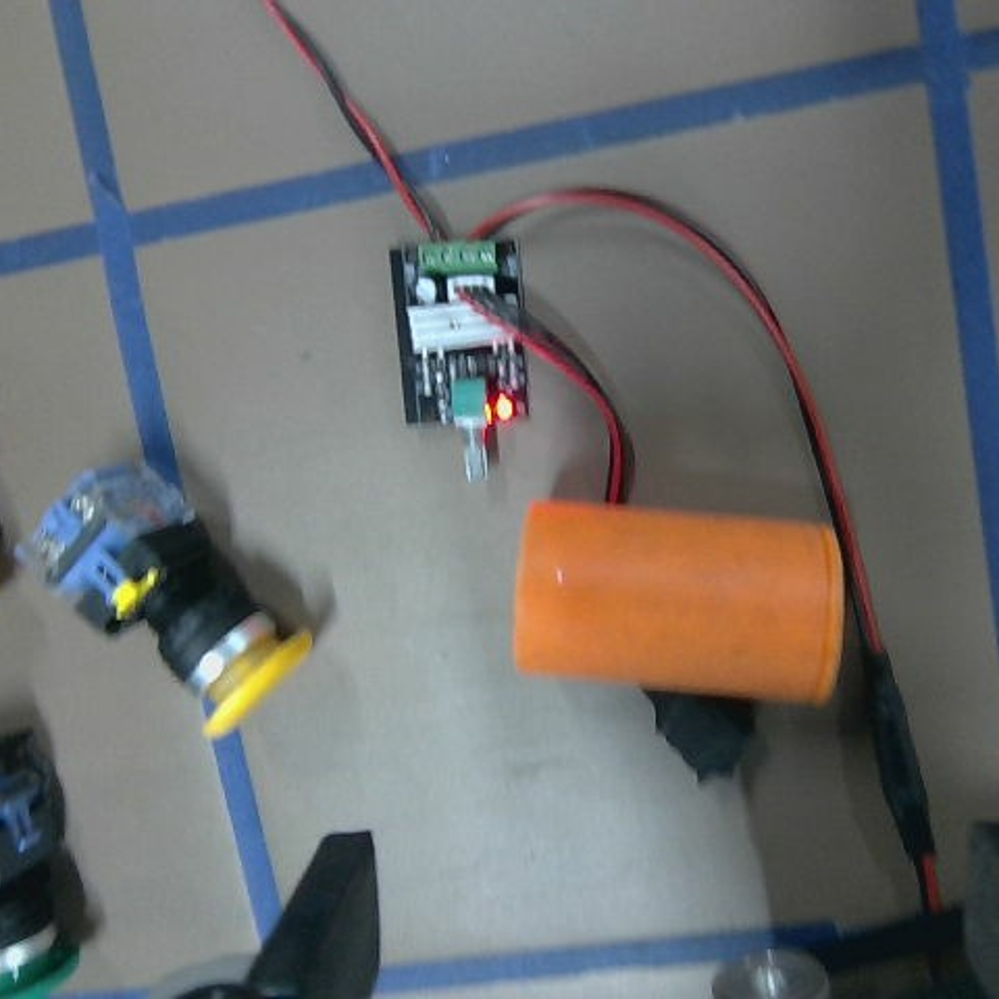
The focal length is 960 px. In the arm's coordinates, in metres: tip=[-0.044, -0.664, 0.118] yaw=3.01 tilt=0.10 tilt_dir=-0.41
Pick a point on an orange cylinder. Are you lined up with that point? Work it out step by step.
Orange cylinder: pixel (650, 598)
Spot straight below the gripper: (674, 695)
Offset right in the picture: about -0.005 m
Offset up in the picture: about 0.027 m
Picture right, in the arm's axes = (cos(yaw), sin(yaw)) = (cos(3.01), sin(3.01)) = (-0.991, 0.131)
Picture up, in the arm's axes = (-sin(yaw), cos(yaw)) = (-0.131, -0.991)
Move = offset right * picture right + offset up * picture up = -0.005 * (-0.991, 0.131) + 0.027 * (-0.131, -0.991) = (0.001, -0.027) m
Goal = tip + move = (-0.044, -0.664) + (0.001, -0.027) = (-0.043, -0.691) m
Distance to move = sqrt(0.001^2 + (-0.027)^2) = 0.027 m
Lined up (within 0.02 m)? 0.027 >= 0.02, so no
